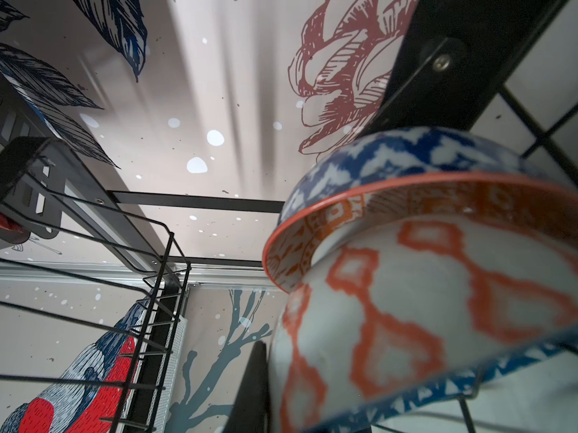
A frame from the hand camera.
- the spot at (133, 325) distance from lens: 56.7 centimeters
- real distance the spot at (66, 400) to the spot at (133, 325): 17.0 centimeters
- distant one of the spot at (123, 24), the spot at (191, 383): the spot at (191, 383)
- depth gap the spot at (43, 288) vs the spot at (11, 45): 36.9 centimeters
- the spot at (63, 389) observed depth: 49.6 centimeters
- depth at the spot at (66, 400): 48.8 centimeters
- direct distance the spot at (63, 389)–the spot at (123, 24): 67.5 centimeters
- d(the spot at (191, 383), the spot at (43, 288)): 45.5 centimeters
